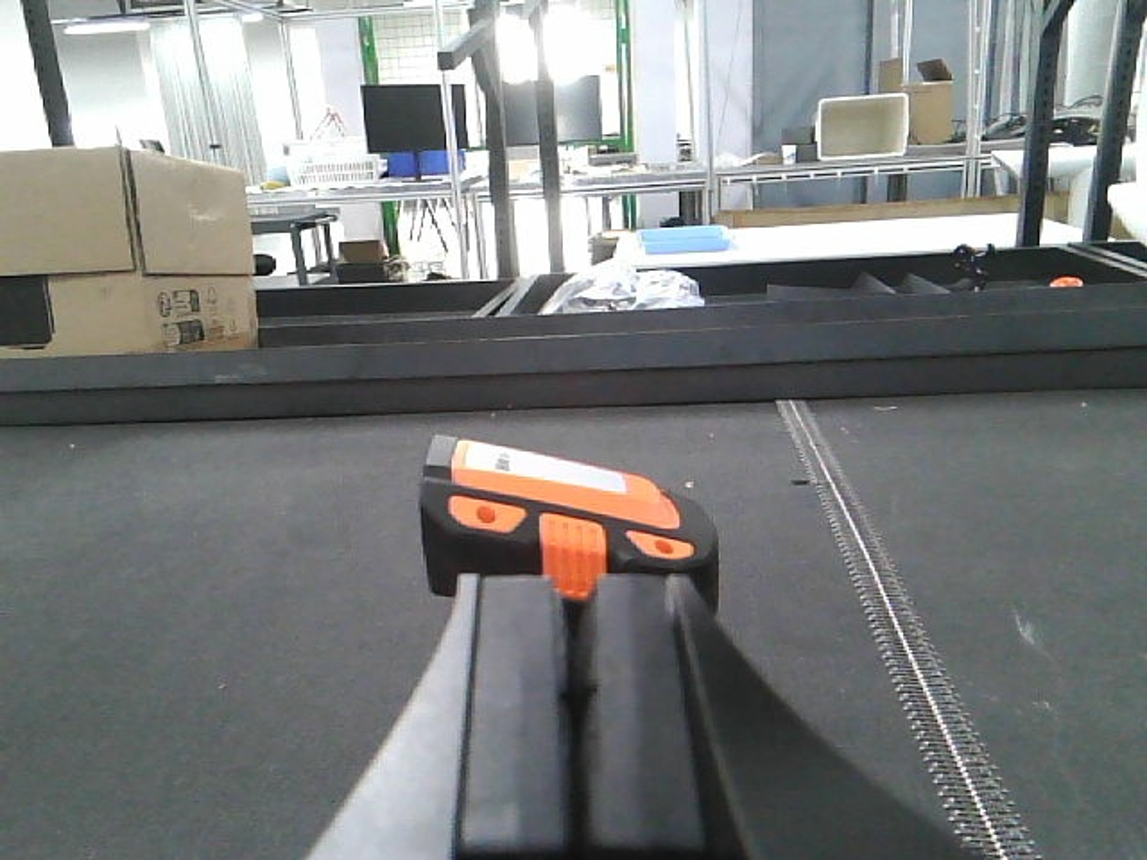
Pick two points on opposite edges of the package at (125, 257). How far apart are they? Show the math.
Real size: about 21.3 cm
Edge pixels: (122, 148), (129, 351)
Size in the image = sqrt((129 - 122)^2 + (351 - 148)^2) = 203 px
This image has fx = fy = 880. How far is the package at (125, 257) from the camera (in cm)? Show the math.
Distance = focal length * real size / size in the image = 880 * 21.3 / 203 = 92.3 cm
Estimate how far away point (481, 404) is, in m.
0.917
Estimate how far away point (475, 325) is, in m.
1.126
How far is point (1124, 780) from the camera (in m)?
0.372
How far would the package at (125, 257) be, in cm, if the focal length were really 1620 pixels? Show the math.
Distance = focal length * real size / size in the image = 1620 * 21.3 / 203 = 170.0 cm
